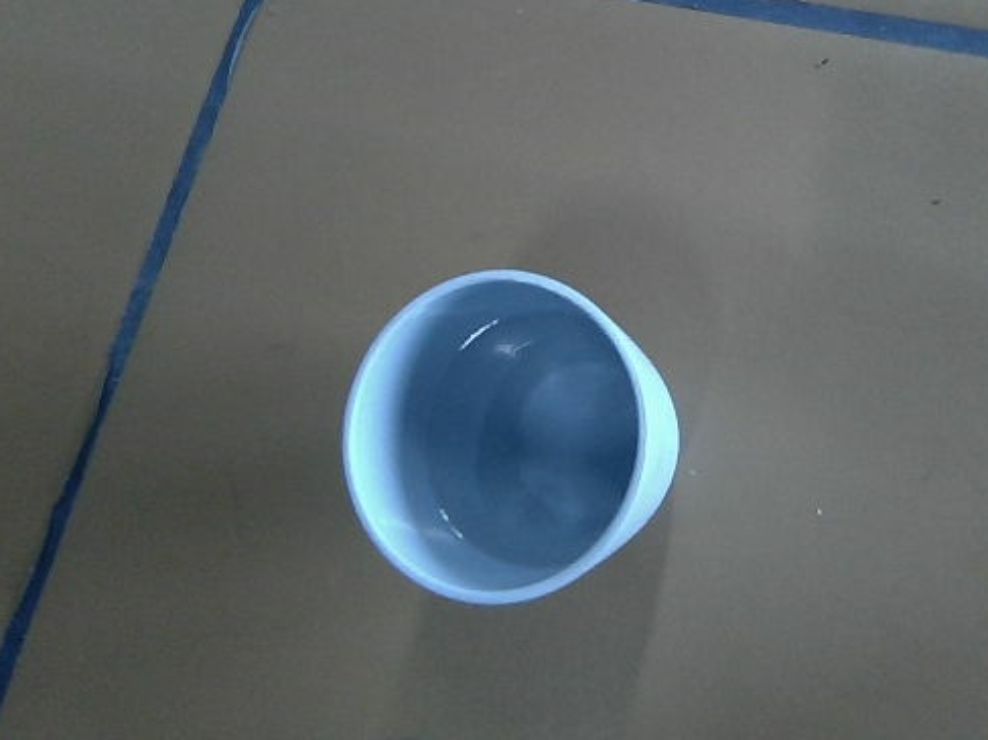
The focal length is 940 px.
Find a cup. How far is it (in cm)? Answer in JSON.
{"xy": [512, 436], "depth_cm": 30.6}
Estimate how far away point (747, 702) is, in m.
0.295
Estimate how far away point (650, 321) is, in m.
0.329
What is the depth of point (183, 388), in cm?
36.4
